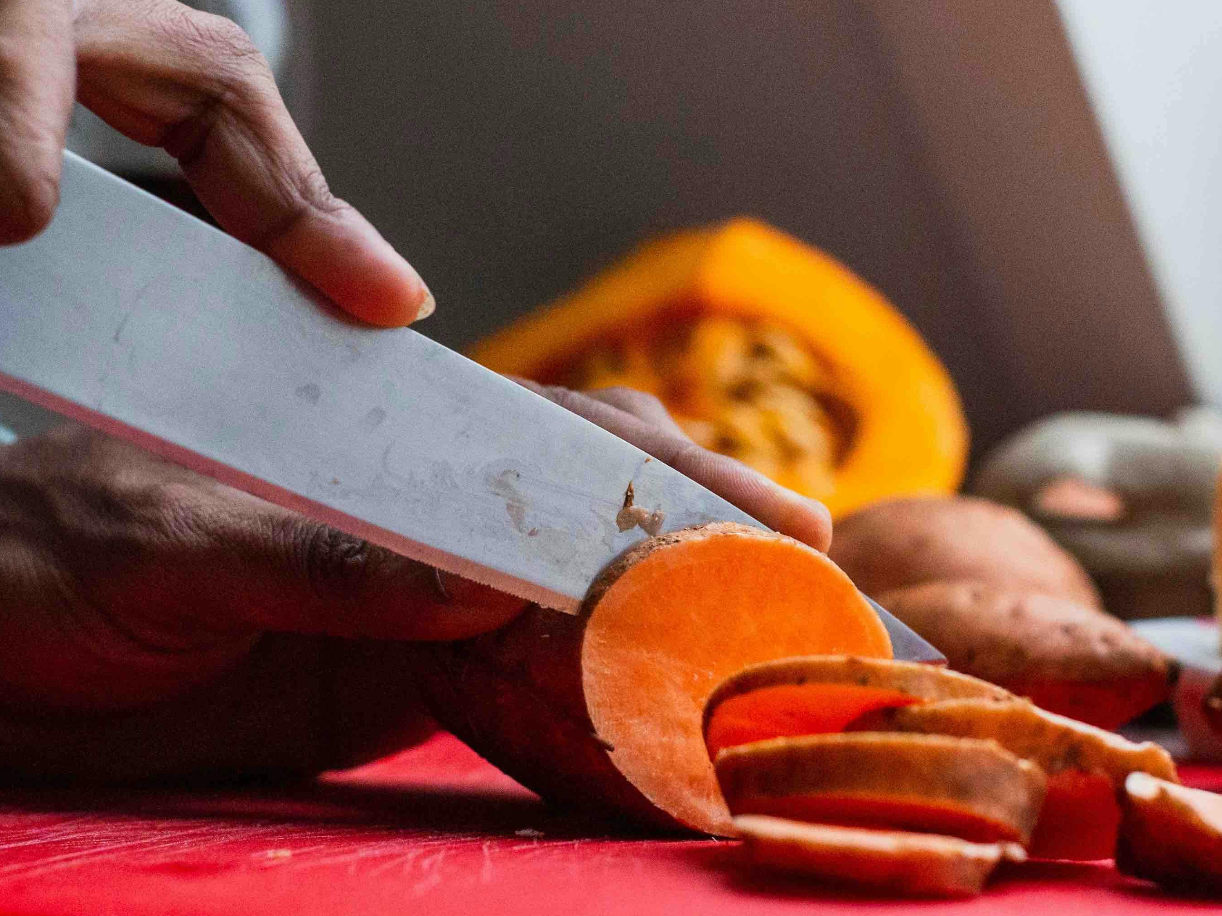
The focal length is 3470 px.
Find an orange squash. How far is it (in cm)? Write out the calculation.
Location: (757, 363)
Opposite edges: (561, 298), (968, 433)
Size in pixels = √((968 - 561)² + (433 - 298)²) = 429 px
Real size ≈ 12.0 cm
Distance = focal length × real size / size in pixels = 3470 × 12.0 / 429 = 97.1 cm
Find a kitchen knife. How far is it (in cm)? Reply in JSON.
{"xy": [281, 396], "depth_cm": 57.9}
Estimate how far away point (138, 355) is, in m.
0.568
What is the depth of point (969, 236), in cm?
107.0
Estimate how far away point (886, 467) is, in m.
0.939
